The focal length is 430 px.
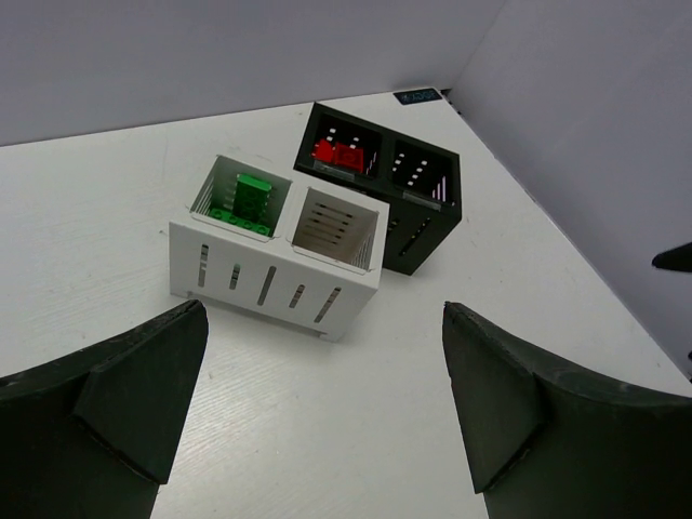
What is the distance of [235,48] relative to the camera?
21.23 inches

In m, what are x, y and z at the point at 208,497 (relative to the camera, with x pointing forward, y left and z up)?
(0.369, 0.114, -0.206)

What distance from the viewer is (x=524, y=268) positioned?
0.642m

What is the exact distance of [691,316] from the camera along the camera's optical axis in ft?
2.130

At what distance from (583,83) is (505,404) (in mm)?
754

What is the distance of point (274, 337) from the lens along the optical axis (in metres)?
0.465

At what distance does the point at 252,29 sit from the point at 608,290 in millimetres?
655

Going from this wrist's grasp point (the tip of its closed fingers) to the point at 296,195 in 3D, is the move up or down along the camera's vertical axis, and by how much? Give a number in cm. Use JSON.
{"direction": "up", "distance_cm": 8.2}

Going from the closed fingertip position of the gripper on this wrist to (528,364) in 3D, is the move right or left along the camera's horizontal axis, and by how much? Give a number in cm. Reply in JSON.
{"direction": "right", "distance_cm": 4.5}

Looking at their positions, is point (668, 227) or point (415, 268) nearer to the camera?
point (415, 268)

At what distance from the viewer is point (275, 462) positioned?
40.1 cm

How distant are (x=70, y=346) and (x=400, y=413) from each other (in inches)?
13.36

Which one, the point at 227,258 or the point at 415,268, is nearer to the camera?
the point at 227,258

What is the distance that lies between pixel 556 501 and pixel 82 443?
0.285 feet

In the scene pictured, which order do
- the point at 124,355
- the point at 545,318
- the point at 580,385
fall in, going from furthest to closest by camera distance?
the point at 545,318, the point at 124,355, the point at 580,385

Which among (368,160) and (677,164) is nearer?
(368,160)

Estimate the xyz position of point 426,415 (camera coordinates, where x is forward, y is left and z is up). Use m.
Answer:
(0.472, -0.099, -0.170)

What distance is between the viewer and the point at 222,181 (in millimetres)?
424

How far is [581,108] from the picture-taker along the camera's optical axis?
2.256 ft

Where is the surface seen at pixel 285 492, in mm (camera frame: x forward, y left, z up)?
(390, 48, -212)

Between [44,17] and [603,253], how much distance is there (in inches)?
32.91

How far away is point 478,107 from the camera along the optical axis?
0.840 m

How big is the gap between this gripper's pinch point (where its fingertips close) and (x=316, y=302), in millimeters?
269

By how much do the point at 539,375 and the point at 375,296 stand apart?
0.454 m

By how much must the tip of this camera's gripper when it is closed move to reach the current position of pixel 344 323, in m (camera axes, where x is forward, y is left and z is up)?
(0.295, -0.012, -0.046)

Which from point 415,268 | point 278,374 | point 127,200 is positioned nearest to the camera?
point 278,374

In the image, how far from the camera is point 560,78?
69.9 centimetres
